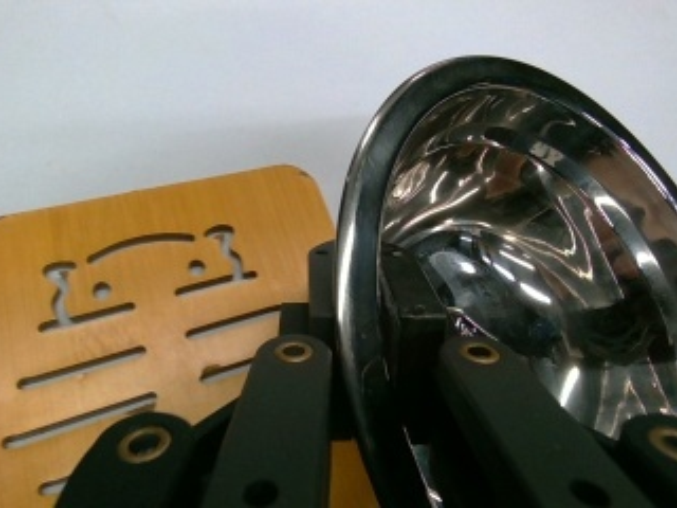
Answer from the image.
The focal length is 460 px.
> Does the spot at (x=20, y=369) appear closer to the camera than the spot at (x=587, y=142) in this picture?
yes
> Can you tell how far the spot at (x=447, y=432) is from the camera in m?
around 0.074m
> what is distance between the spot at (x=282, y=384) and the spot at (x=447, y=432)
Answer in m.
around 0.028m
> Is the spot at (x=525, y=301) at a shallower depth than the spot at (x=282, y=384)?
no
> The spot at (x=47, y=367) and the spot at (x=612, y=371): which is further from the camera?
the spot at (x=612, y=371)
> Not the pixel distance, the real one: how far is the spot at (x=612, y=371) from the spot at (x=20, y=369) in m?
around 0.198m
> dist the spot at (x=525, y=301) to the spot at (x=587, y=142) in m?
around 0.063m
